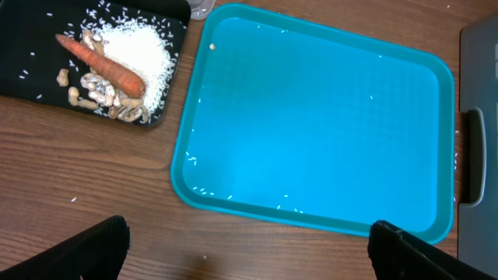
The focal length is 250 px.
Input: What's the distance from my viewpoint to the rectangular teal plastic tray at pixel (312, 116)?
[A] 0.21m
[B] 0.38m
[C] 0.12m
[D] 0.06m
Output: [B] 0.38m
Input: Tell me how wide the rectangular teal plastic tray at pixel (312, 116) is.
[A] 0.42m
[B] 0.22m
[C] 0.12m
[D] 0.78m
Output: [A] 0.42m
